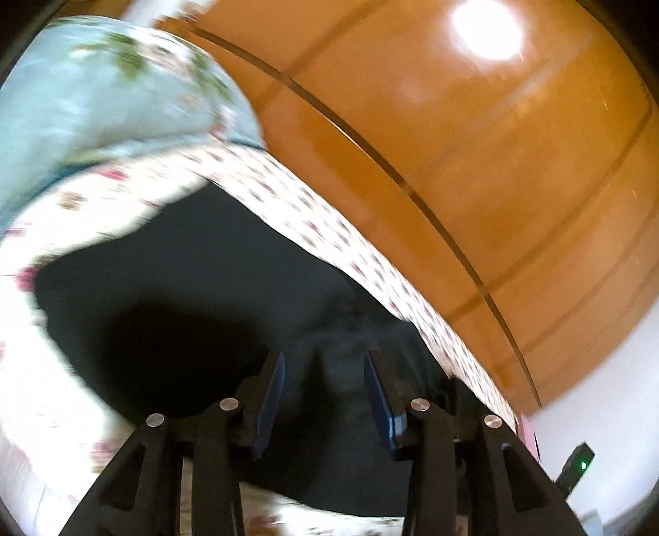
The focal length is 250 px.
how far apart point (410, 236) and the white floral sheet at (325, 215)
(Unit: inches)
Estimated: 9.6 inches.
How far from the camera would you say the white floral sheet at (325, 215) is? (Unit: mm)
The depth is 443 millimeters.
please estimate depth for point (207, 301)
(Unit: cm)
Roughly 15.6 centimeters.
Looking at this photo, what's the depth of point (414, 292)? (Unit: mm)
Somewhere near 563 millimeters.
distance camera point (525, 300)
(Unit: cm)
Point (525, 300) sits about 59.9 centimeters away.
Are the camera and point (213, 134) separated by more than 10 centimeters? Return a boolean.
True
